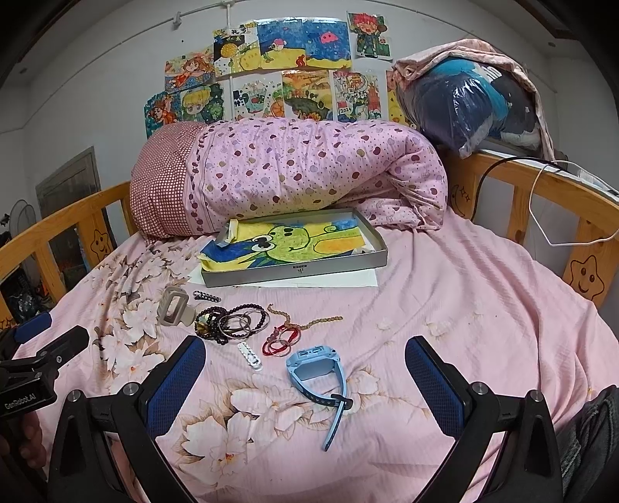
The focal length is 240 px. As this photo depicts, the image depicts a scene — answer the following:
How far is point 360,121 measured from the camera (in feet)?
2.004

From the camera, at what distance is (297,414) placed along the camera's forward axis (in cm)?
20.2

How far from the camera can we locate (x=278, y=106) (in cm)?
103.6

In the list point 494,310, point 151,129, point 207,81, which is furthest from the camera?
point 151,129

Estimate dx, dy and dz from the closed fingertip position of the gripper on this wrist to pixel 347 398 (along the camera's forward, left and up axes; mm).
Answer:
(69, -39, -85)

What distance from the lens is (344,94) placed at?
102.6 cm

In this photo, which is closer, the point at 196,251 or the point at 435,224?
the point at 435,224

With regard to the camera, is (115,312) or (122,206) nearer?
(115,312)

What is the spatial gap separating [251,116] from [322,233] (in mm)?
926

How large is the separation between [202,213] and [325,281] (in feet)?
1.248

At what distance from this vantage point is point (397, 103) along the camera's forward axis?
3.488ft

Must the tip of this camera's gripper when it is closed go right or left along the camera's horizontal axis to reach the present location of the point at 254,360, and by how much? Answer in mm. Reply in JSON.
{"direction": "left", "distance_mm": 63}

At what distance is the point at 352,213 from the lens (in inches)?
24.24

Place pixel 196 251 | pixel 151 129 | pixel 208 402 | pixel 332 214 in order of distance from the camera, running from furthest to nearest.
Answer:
pixel 151 129, pixel 332 214, pixel 196 251, pixel 208 402

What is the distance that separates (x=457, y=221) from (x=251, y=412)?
1.951 feet

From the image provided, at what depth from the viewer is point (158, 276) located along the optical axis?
0.454 metres

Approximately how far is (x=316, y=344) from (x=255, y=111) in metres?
1.222

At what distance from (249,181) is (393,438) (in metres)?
0.569

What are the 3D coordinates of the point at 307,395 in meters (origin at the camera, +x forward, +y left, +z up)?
(0.214, -0.002, -0.125)

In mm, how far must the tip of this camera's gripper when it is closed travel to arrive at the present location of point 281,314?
224

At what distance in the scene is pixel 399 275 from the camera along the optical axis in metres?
0.389

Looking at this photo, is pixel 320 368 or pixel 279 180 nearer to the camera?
pixel 320 368

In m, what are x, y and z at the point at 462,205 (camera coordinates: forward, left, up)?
(0.559, -0.454, 0.186)

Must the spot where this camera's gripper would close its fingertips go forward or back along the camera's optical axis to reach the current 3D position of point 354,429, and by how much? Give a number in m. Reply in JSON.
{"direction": "forward", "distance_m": 0.051}

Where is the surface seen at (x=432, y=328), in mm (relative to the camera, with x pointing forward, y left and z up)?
(267, -162, -75)

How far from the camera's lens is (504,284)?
0.291 metres

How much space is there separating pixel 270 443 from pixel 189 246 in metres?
0.555
